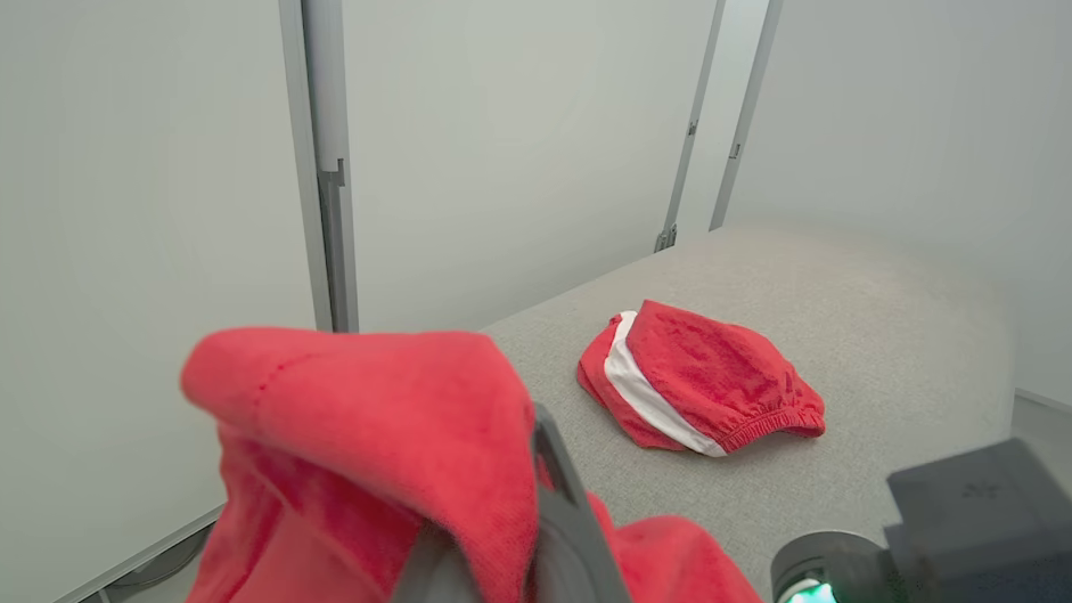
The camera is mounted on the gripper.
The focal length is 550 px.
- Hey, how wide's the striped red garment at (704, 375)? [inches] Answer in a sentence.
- The striped red garment at (704, 375) measures 4 in across.
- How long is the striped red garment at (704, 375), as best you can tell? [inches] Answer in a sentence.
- In the real world, the longest dimension of the striped red garment at (704, 375) is about 9 in.
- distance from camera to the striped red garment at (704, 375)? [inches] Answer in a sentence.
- Measured from the camera, the striped red garment at (704, 375) is 18 in away.
